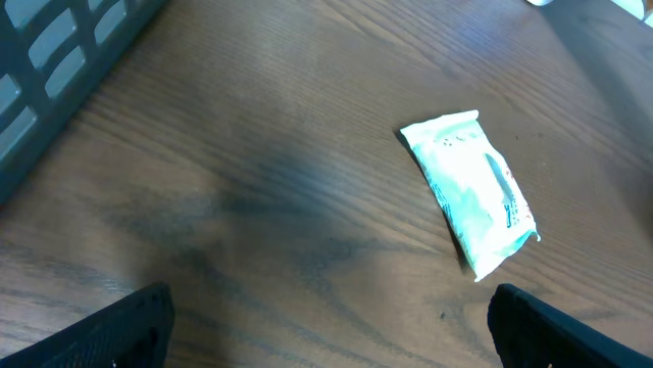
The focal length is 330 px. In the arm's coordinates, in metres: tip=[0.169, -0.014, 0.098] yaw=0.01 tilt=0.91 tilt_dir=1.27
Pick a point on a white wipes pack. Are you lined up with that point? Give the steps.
White wipes pack: at (467, 174)
Where the gripper would land if lowered vertically: (258, 311)
Offset right in the image ≈ 0.143 m
Offset up in the image ≈ 0.098 m
Image right, in the arm's axes = (cos(yaw), sin(yaw)) = (cos(0.01), sin(0.01)) = (1.000, 0.010)
Image up, in the arm's axes = (-sin(yaw), cos(yaw)) = (-0.010, 1.000)
Move = offset right × image right + offset up × image up = 0.143 × (1.000, 0.010) + 0.098 × (-0.010, 1.000) = (0.142, 0.099) m
New position = tip + move = (0.169, -0.014) + (0.142, 0.099) = (0.311, 0.085) m
Distance to move = √(0.142² + 0.099²) = 0.173 m
Lined up (within 0.02 m)? 0.173 ≥ 0.02, so no
